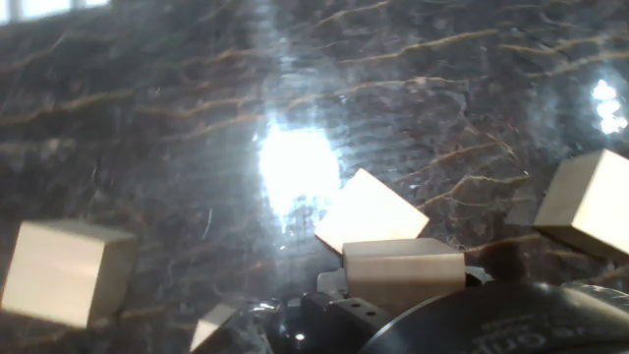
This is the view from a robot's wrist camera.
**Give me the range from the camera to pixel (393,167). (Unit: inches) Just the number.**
12.0

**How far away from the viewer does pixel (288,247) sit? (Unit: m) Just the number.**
0.301

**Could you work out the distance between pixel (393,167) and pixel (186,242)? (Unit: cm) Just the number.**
14.9

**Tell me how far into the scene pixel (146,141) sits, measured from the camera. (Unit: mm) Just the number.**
303

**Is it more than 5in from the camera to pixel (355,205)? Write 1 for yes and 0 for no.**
1

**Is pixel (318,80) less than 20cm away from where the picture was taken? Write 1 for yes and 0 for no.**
0

